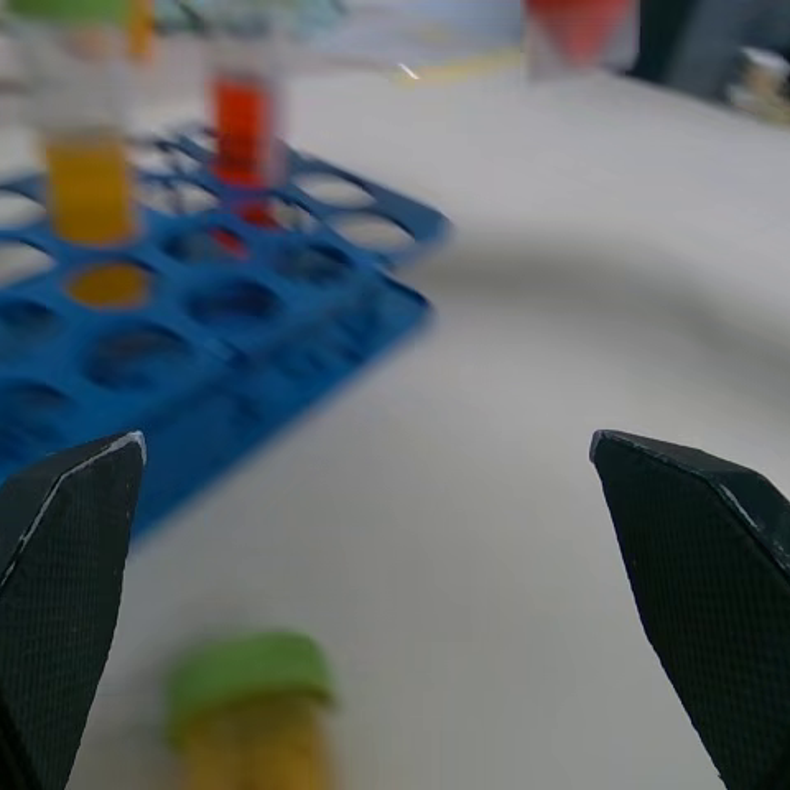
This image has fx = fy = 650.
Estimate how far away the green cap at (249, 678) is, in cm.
13.2
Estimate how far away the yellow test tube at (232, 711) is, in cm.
13.2
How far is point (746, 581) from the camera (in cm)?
6.6
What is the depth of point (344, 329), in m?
0.249
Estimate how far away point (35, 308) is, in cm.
18.8
